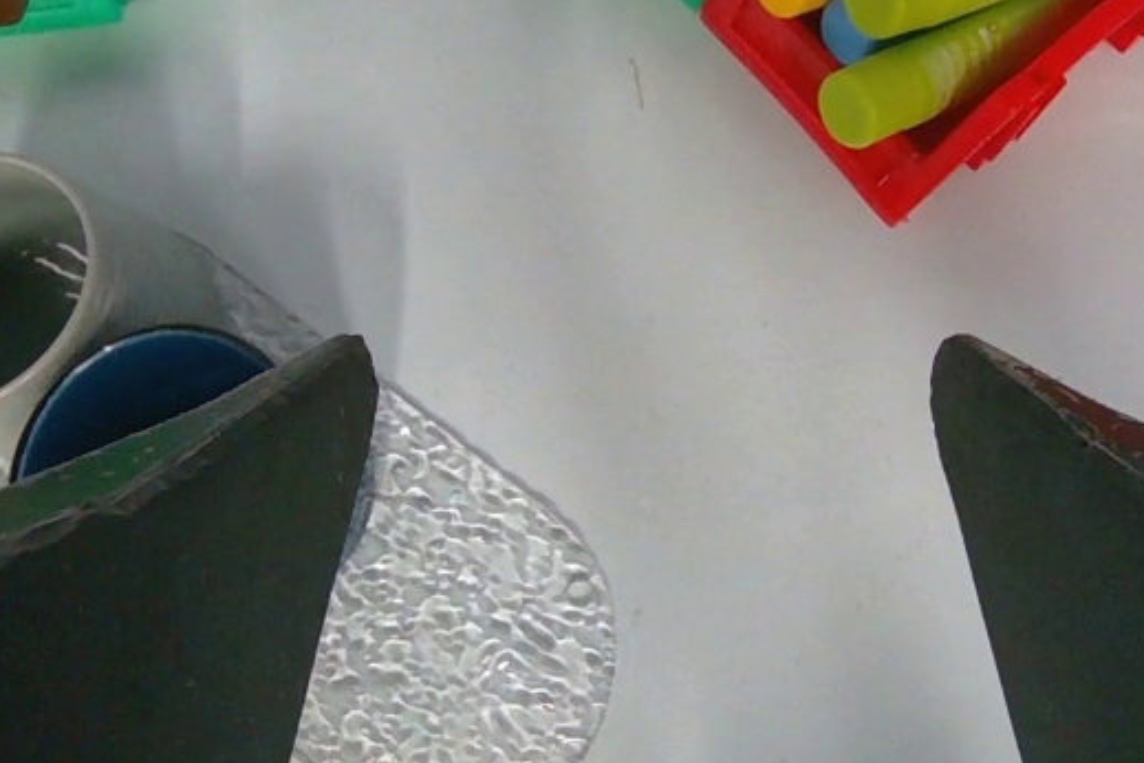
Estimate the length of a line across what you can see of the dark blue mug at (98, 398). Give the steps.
Real span ≈ 6.7 cm
Edges: (23, 432), (237, 338)
Span in the image = √((237 − 23)² + (432 − 338)²) = 234 px
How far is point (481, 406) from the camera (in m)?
0.37
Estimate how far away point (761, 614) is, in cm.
34.2
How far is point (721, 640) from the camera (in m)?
0.34
